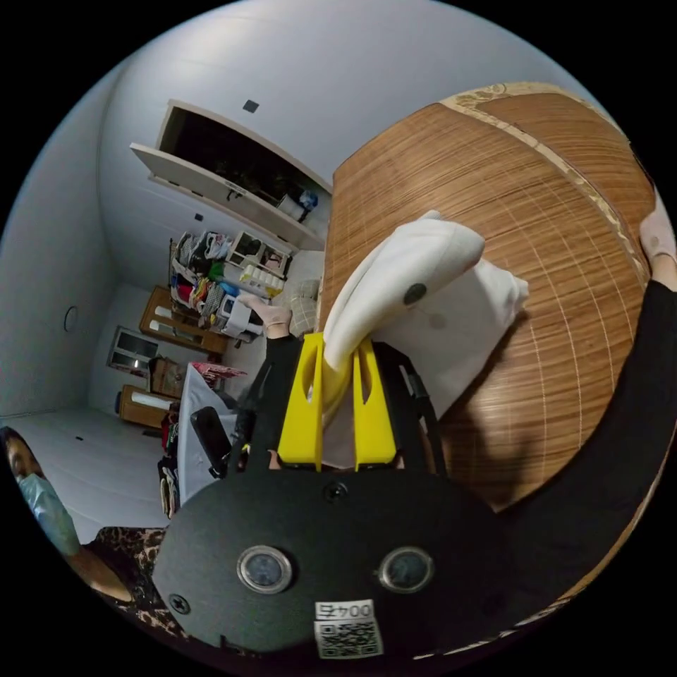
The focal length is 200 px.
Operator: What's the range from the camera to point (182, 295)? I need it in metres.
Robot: about 2.78 meters
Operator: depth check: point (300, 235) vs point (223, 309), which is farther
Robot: point (223, 309)
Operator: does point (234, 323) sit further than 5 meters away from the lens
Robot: no
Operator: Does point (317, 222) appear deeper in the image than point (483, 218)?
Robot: yes
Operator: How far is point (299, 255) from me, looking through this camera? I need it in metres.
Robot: about 2.78 meters
